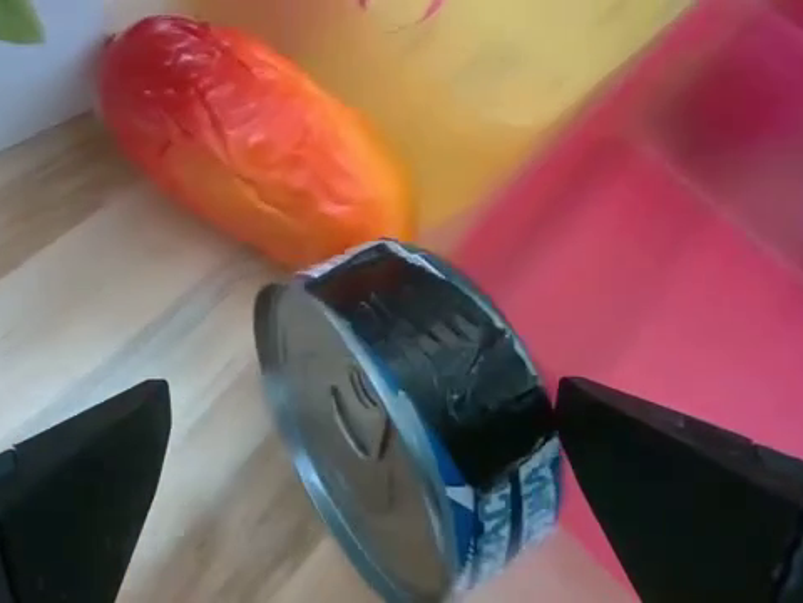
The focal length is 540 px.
Input: How far up or down in the gripper frame must the TCP shift to be aligned with the can at 409,399 in centimetres?
Output: About 0.7 centimeters up.
Input: Where's the pink tray at 658,252 relative to the claw, left or right?
Output: I'd say right.
Input: Tell me the sideways offset of the can at 409,399 relative to the end effector. Give it in centimetres.
Output: 0.5 centimeters right, more or less.
Input: I need the approach-axis distance from the fingertips to the pink tray at 658,252. Give it in centimetres.
Output: Estimated 13.5 centimeters.
Input: What's the distance from my viewpoint to the can at 409,399 in centimetres?
Output: Maybe 9.6 centimeters.
